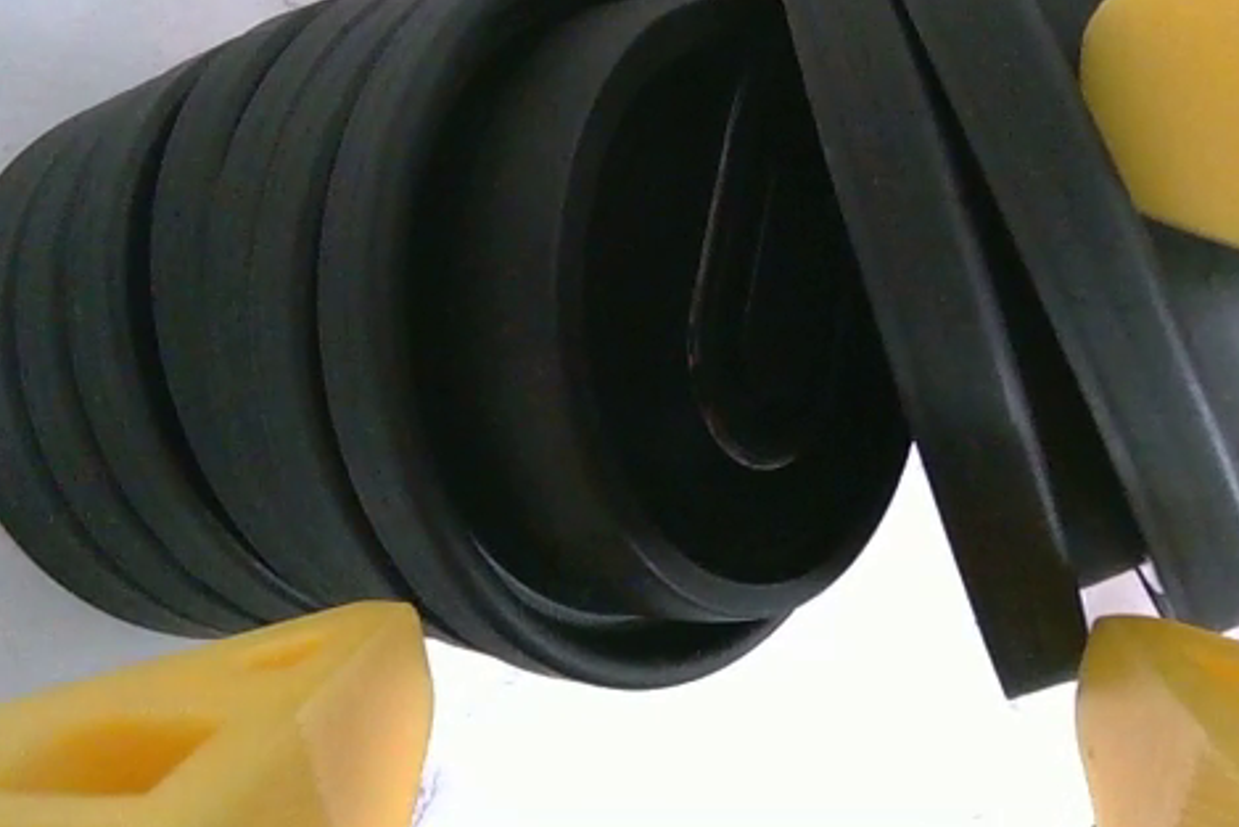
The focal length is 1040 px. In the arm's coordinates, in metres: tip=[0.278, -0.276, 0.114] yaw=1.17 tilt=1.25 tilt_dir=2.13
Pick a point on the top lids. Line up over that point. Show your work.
Top lids: pixel (1015, 239)
Where the gripper would land: (757, 661)
Gap right in the image ≈ -0.020 m (measured parallel to the ground, though from here the point appears right of the landing spot)
Gap up in the image ≈ 0.026 m
Image right, in the arm's axes = (cos(yaw), sin(yaw)) = (cos(1.17), sin(1.17)) = (0.390, 0.921)
Image up, in the arm's axes = (-sin(yaw), cos(yaw)) = (-0.921, 0.390)
Move = gap right × image right + gap up × image up = -0.020 × (0.390, 0.921) + 0.026 × (-0.921, 0.390) = (-0.032, -0.008) m
Target = tip + move = (0.278, -0.276) + (-0.032, -0.008) = (0.246, -0.284) m
Distance to move = √((-0.032)² + (-0.008)²) = 0.033 m
Lined up before moving (within 0.02 m)? 0.033 ≥ 0.02, so no
